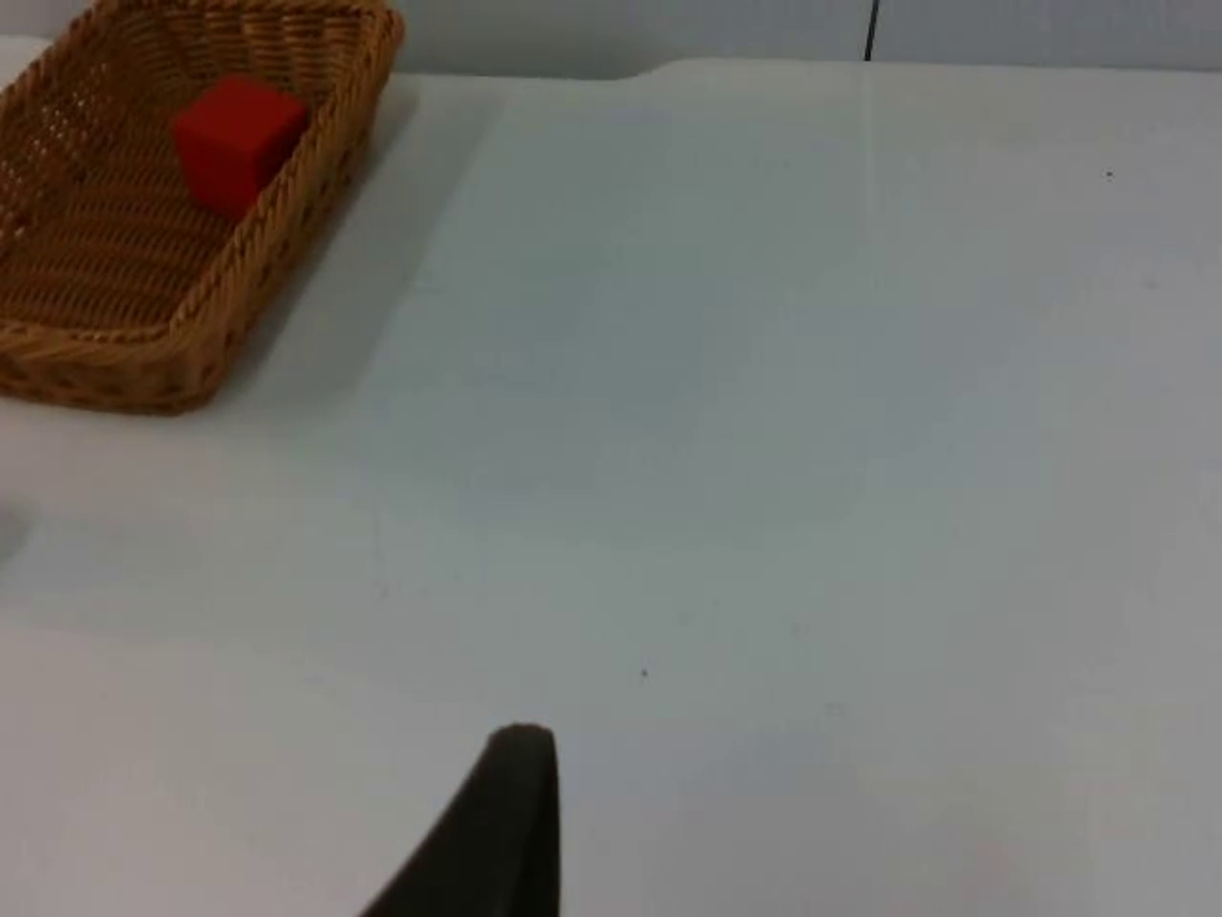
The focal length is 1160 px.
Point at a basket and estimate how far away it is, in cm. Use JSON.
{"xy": [96, 365], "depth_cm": 49.9}
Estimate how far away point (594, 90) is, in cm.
70.7
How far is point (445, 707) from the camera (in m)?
0.441
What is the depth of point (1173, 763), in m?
0.416
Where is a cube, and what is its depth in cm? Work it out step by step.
Position in the image: (235, 140)
Edge pixels: (189, 193), (271, 88)
Apparent size = sqrt((271 - 189)**2 + (193 - 88)**2) = 133 px
Actual size ~ 7.1 cm
Depth = focal length * actual size / apparent size = 1160 * 7.1 / 133 = 61.9 cm
